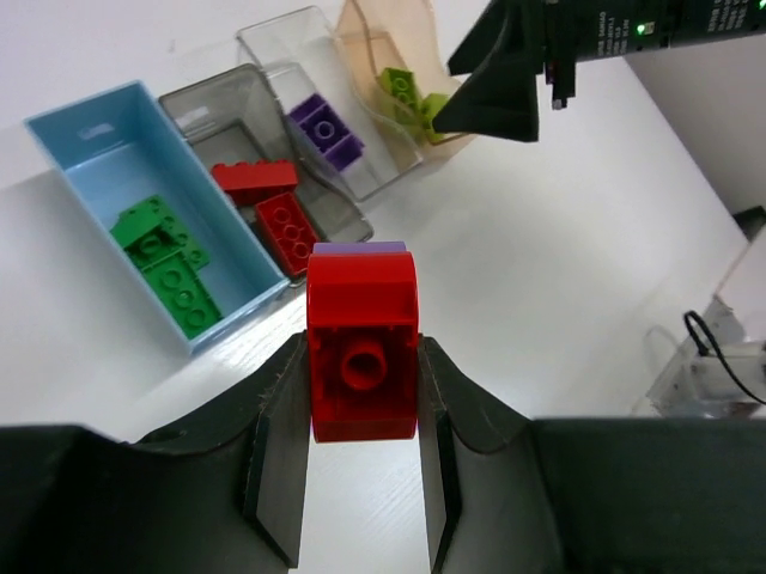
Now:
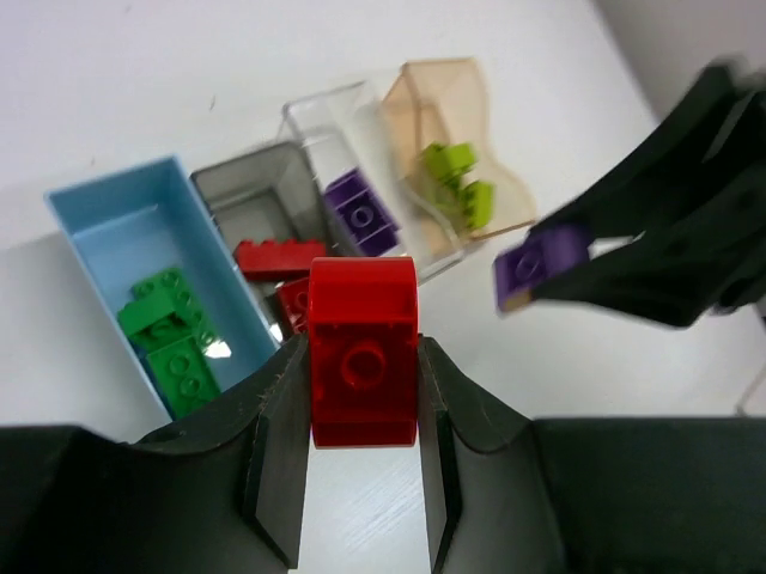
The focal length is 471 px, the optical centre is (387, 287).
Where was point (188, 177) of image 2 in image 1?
[156, 102]
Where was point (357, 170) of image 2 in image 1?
[316, 91]
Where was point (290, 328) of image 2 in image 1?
[271, 242]
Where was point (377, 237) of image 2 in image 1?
[341, 146]
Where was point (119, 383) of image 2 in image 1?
[121, 302]
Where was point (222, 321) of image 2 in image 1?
[208, 241]
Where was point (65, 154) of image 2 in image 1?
[41, 102]
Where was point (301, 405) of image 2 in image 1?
on the gripper
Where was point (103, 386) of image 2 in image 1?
[107, 305]
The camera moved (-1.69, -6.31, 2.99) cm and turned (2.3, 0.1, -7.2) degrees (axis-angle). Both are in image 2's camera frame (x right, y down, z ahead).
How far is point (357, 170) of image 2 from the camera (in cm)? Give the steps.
In image 1: (316, 91)
Lens distortion: small
Corrected for the turn = (316, 91) rotated by (-2.3, -0.1, 7.2) degrees = (340, 106)
Shift in y = 106 − 170 = -64 px
Pixels from centre = 106 − 287 = -181 px
Depth = (focal length × move down − pixels from centre × move ahead) / shift = (471 × (-6.31) − (-181) × 2.99) / (-64) = (-2972.01 − (-541.19)) / (-64) = -2430.82 / (-64) = 38.0 cm
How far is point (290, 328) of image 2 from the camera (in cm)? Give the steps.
In image 1: (271, 242)
Lens distortion: small
Corrected for the turn = (271, 242) rotated by (-2.3, -0.1, 7.2) degrees = (276, 247)
Shift in y = 247 − 328 = -81 px
Pixels from centre = 247 − 287 = -40 px
Depth = (focal length × move down − pixels from centre × move ahead) / shift = (471 × (-6.31) − (-40) × 2.99) / (-81) = (-2972.01 − (-119.6)) / (-81) = -2852.41 / (-81) = 35.2 cm
